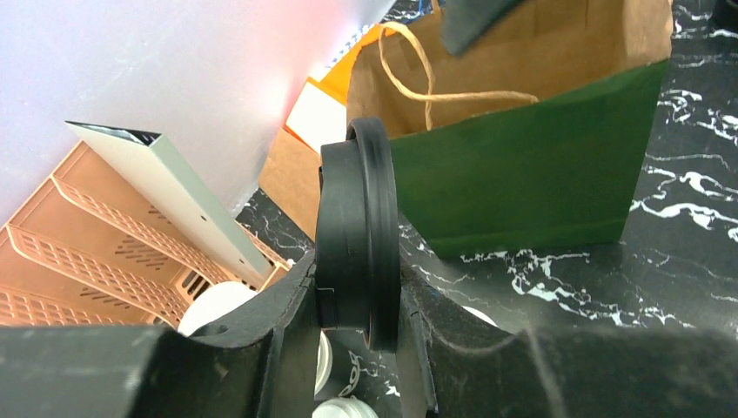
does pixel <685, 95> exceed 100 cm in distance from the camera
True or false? False
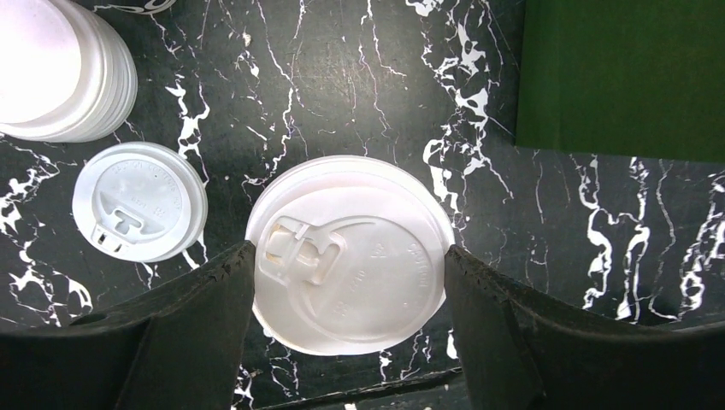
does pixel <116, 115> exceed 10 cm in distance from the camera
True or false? True
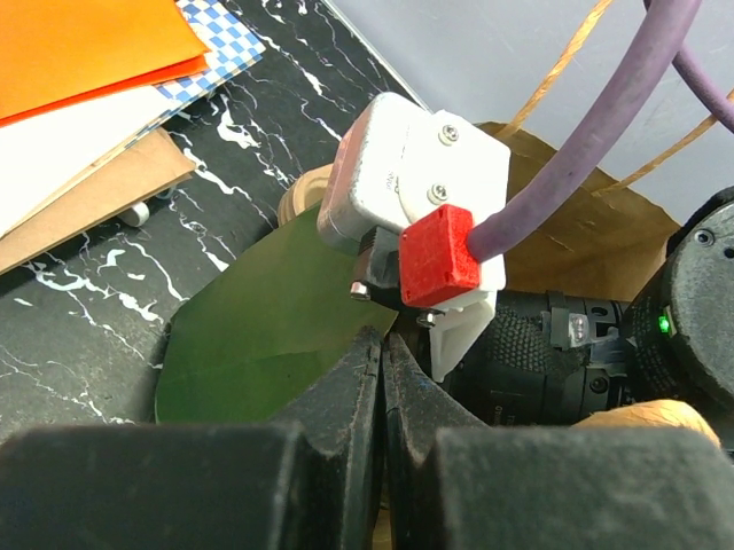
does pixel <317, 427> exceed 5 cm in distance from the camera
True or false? True
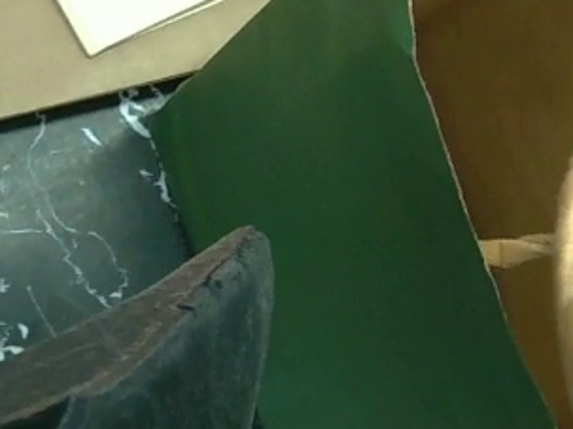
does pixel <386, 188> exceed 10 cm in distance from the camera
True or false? True
